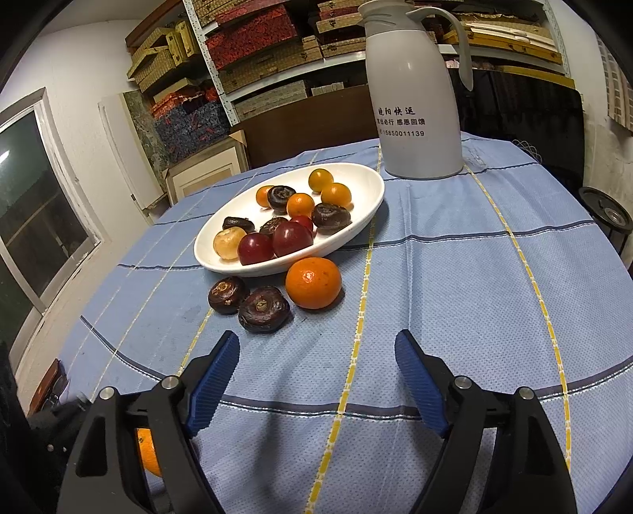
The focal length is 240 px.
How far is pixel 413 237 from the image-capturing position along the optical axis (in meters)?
0.234

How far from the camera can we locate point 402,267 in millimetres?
210

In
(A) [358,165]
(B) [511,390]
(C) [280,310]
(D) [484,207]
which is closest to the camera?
(B) [511,390]

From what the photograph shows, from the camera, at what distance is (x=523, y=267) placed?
0.522 ft

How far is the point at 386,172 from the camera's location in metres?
0.380

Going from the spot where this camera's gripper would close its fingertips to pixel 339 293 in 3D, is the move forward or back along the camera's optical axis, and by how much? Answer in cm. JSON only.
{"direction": "forward", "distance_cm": 8.1}

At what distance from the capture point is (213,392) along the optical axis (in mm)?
79

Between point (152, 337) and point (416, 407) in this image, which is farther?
point (152, 337)

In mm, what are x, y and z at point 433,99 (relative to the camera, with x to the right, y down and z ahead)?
(157, -232, 243)

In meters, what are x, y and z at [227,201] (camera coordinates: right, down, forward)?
(-0.202, -0.153, 0.501)

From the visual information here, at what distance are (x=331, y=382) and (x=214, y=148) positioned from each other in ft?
4.443

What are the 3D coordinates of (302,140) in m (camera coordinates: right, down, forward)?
(-0.074, -0.625, 1.062)

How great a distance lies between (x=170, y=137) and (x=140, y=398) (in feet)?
5.706

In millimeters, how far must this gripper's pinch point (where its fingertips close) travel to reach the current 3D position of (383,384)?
55

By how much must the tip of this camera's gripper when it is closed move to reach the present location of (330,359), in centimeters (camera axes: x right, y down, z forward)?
(0.7, 2.7, 3.6)

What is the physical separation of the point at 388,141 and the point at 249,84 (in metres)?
1.043

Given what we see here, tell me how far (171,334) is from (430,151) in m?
0.411

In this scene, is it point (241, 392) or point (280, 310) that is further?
point (280, 310)

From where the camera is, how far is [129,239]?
1.130 meters

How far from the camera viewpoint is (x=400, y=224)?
0.258 meters

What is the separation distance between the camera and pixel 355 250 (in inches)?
9.74

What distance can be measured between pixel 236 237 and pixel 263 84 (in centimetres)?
110.6

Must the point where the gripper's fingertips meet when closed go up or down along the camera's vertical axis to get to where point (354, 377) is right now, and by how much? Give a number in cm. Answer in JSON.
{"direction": "down", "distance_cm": 3.5}

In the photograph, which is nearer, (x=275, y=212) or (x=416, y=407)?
(x=416, y=407)

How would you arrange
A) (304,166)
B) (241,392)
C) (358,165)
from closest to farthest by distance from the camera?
(241,392) → (358,165) → (304,166)

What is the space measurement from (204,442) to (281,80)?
1292 millimetres

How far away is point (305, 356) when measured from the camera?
172 mm
